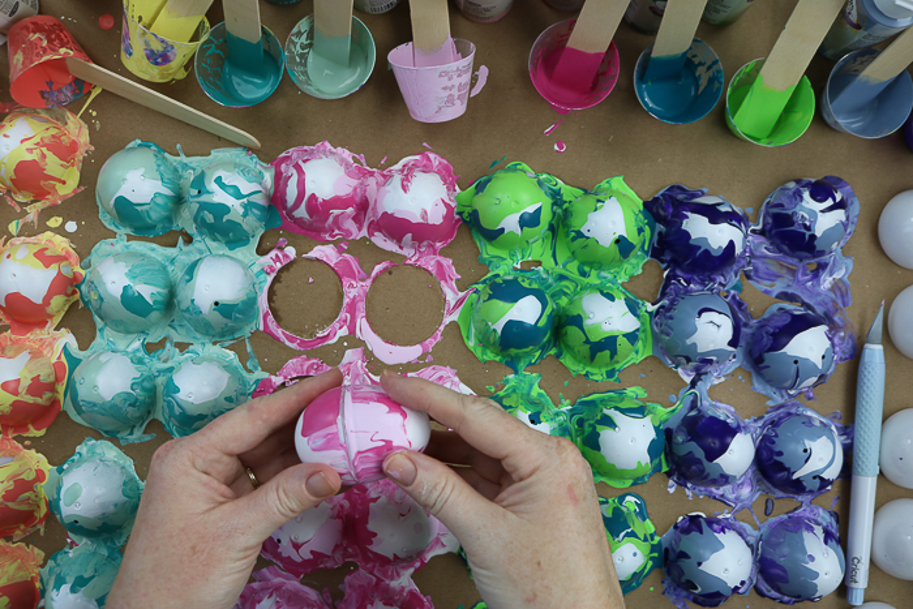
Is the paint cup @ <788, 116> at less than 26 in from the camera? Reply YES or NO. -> YES
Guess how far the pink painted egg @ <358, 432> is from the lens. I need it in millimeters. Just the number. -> 263
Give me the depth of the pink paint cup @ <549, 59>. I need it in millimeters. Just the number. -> 356
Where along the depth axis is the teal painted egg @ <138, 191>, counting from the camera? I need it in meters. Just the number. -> 0.332
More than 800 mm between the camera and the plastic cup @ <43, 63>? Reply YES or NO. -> NO
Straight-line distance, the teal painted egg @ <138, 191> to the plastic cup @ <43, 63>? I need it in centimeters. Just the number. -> 8.0
